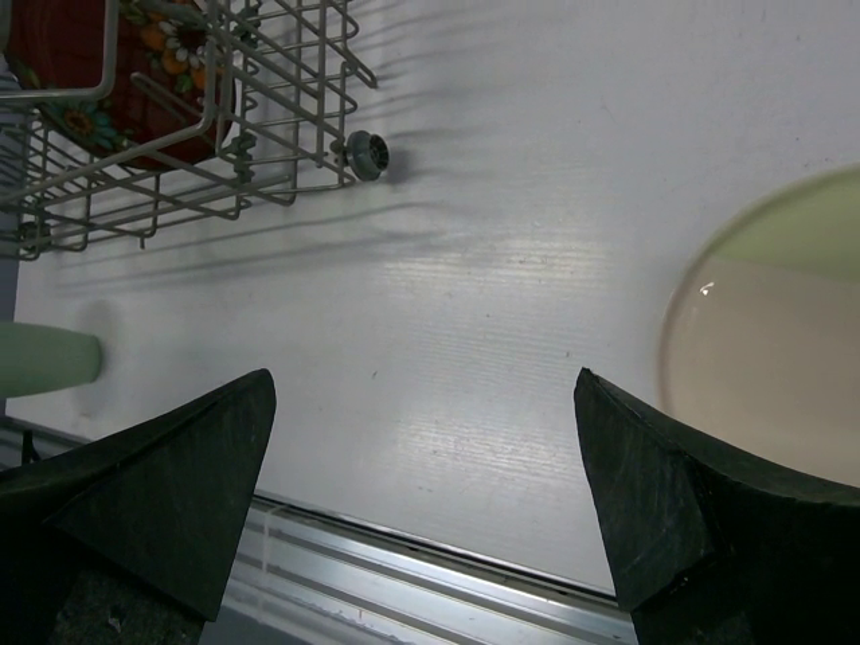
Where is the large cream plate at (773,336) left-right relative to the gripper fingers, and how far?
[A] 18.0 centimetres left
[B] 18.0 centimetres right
[B] 18.0 centimetres right

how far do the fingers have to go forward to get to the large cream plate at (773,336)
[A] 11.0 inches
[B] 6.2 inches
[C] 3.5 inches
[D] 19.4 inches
[C] 3.5 inches

